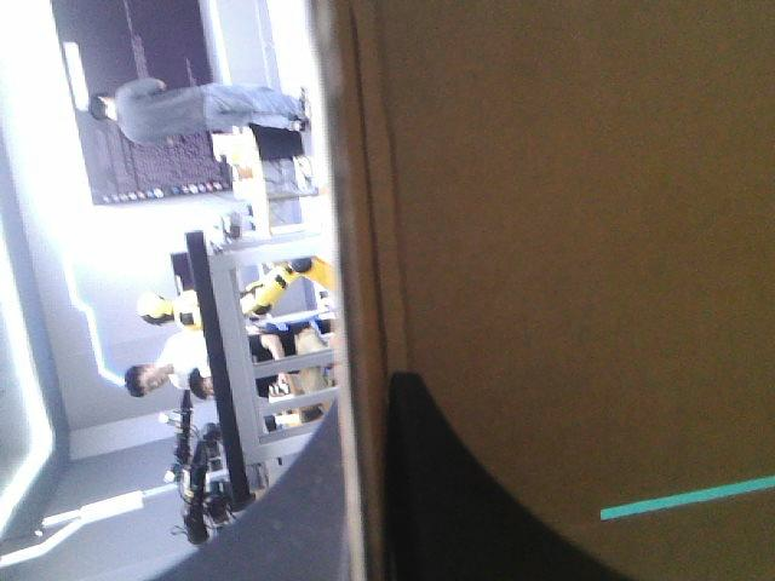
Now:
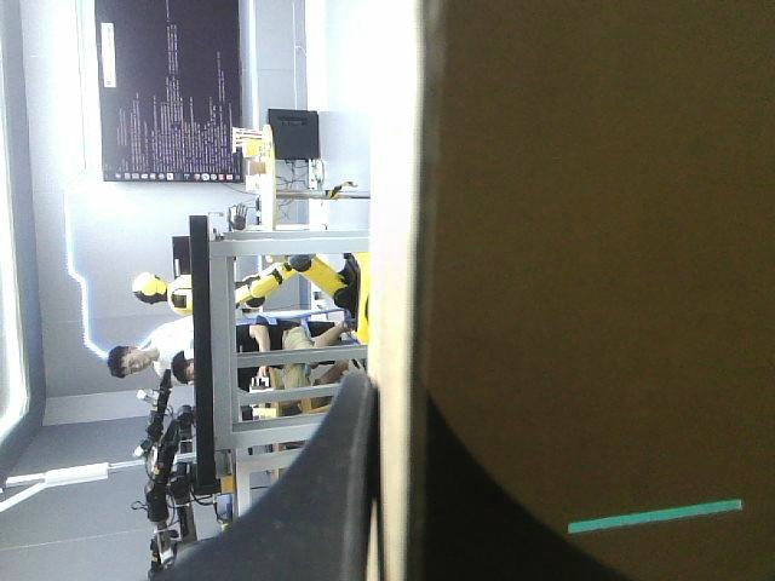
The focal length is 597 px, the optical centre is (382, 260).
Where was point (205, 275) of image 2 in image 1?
[209, 289]
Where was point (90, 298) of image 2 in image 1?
[97, 326]
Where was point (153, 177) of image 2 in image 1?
[141, 196]
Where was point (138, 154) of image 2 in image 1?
[123, 174]
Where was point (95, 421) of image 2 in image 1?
[121, 447]
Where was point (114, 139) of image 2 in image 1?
[96, 164]
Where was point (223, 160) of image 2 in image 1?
[209, 170]
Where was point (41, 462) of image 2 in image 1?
[75, 499]
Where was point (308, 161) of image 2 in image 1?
[293, 160]
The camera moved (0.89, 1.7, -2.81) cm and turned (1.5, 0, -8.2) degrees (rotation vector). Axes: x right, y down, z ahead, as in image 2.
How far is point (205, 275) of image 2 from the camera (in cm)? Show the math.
Same point in image 1: (209, 289)
Lens distortion: small
Corrected for the turn = (209, 289) rotated by (-1.5, 0, 8.2) degrees = (205, 280)
Disparity in y = 280 - 275 = 5 px, too small to triangulate
Estimated depth ≈ 166.5 cm
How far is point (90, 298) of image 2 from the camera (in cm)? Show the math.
Same point in image 1: (97, 326)
Lens distortion: small
Corrected for the turn = (97, 326) rotated by (-1.5, 0, 8.2) degrees = (89, 300)
Disparity in y = 300 - 298 = 2 px, too small to triangulate
Estimated depth ≈ 494.4 cm
